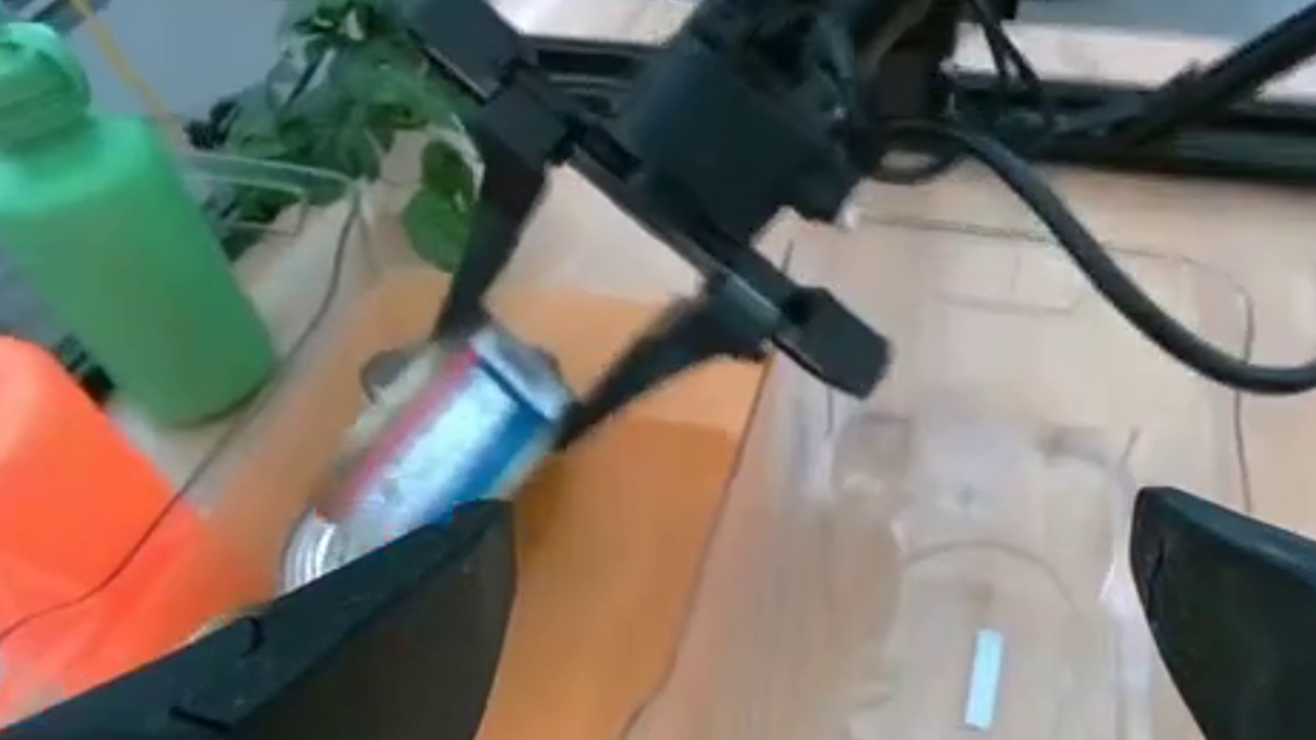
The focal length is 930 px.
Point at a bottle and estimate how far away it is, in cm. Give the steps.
Position in the image: (78, 192)
Edge pixels: (7, 255), (169, 154)
Apparent size = sqrt((169 - 7)**2 + (255 - 154)**2) = 191 px
Physical size ~ 7.2 cm
Distance = focal length * physical size / apparent size = 930 * 7.2 / 191 = 35.1 cm
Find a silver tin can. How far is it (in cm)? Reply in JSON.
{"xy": [451, 439], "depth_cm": 28.2}
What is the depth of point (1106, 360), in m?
0.455
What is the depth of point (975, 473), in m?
0.413
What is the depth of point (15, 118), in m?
0.336
